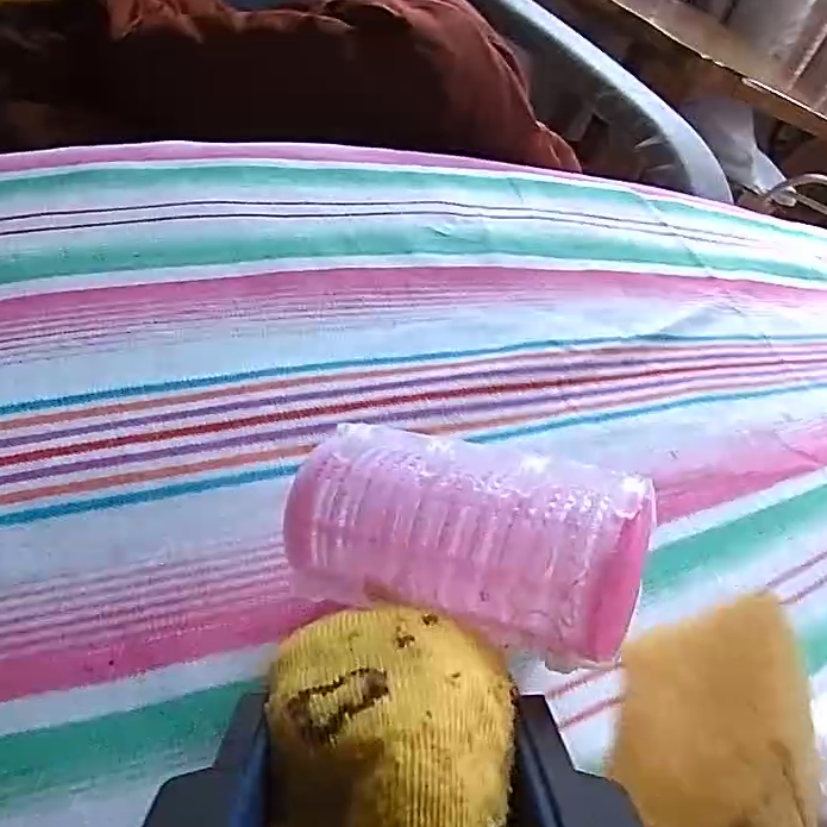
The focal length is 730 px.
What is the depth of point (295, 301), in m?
0.208
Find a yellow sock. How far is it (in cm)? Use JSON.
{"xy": [389, 708], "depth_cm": 9.6}
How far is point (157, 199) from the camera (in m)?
0.217
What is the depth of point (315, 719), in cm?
9.8
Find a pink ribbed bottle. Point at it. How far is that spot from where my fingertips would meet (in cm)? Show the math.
Where the fingertips would meet: pixel (386, 711), depth: about 13.1 cm
Pink ribbed bottle: pixel (527, 546), depth: about 11.5 cm
Ahead = object depth - fingertip depth = 11.5 - 13.1 = -1.6 cm
Right of the fingertips: about 2.3 cm
Down from the fingertips: about -3.1 cm
Distance = sqrt(ahead^2 + right^2 + down^2) = sqrt((-1.6)^2 + 2.3^2 + (-3.1)^2) = 4.2 cm
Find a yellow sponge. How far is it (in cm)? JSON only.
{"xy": [713, 757], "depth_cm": 11.3}
